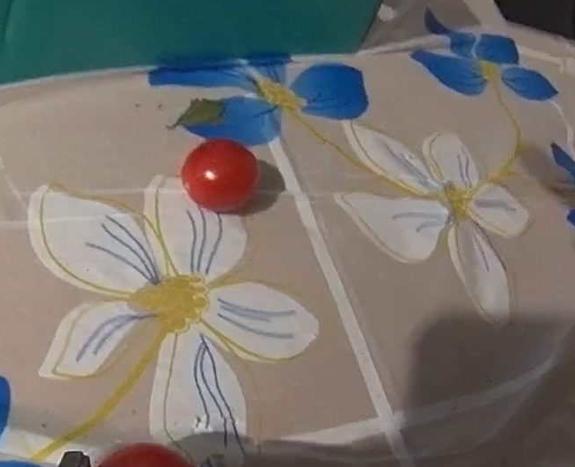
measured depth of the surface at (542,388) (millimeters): 242
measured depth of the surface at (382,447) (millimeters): 203
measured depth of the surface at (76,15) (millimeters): 231
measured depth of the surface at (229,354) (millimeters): 204
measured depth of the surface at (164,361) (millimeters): 195
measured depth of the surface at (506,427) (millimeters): 224
